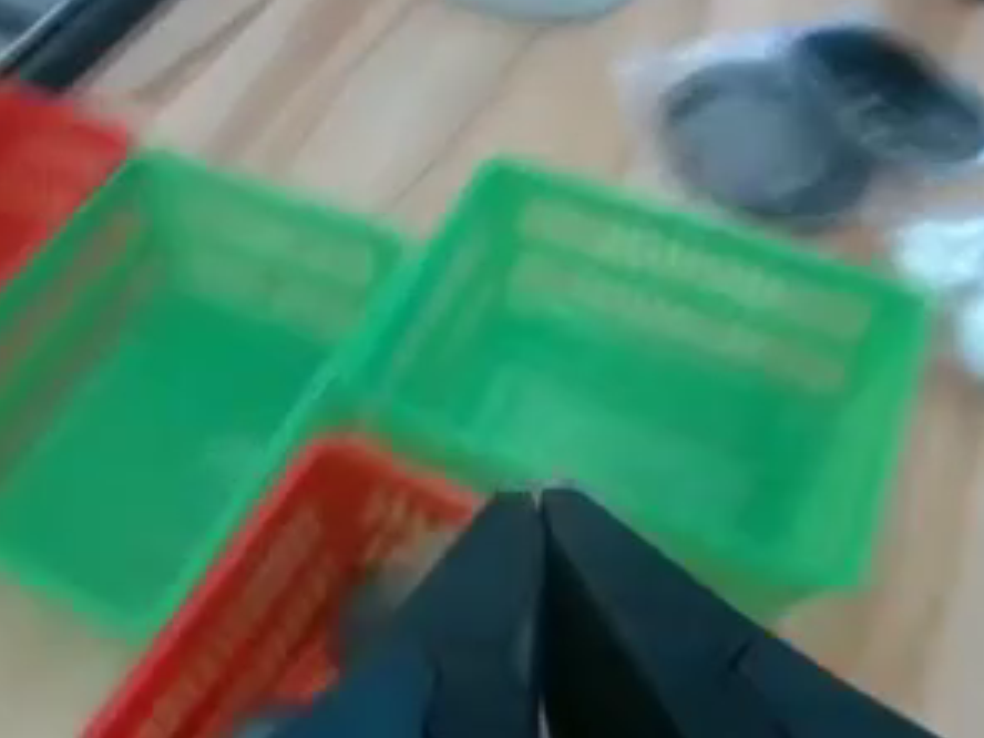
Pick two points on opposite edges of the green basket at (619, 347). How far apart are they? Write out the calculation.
Actual span ≈ 15.2 cm
Edge pixels: (395, 289), (892, 470)
Span in the image = √((892 - 395)² + (470 - 289)²) = 529 px
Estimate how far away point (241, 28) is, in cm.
51.0
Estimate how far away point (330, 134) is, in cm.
46.3
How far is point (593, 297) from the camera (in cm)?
38.5
